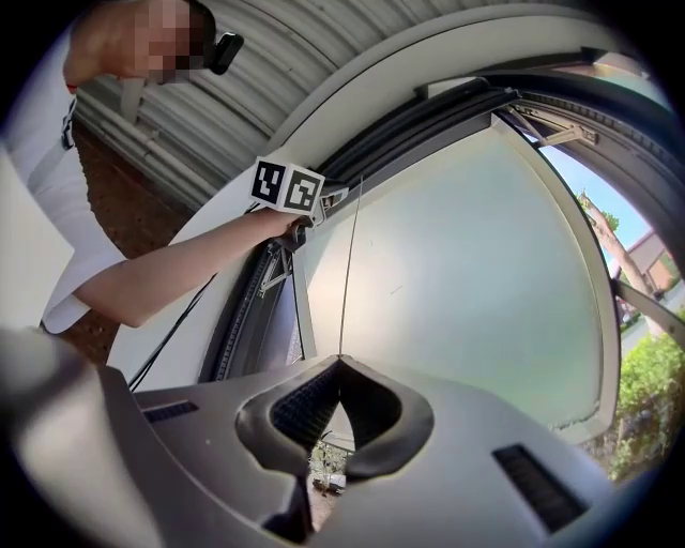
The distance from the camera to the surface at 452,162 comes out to thirty-three centimetres.
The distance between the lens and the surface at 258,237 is twenty-three centimetres.
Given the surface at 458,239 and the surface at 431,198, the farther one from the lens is the surface at 431,198.
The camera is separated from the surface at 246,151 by one hundred fifteen centimetres.
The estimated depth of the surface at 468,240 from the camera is thirty centimetres.
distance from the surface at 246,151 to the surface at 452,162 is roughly one hundred sixty-eight centimetres
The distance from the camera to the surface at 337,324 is forty-nine centimetres.
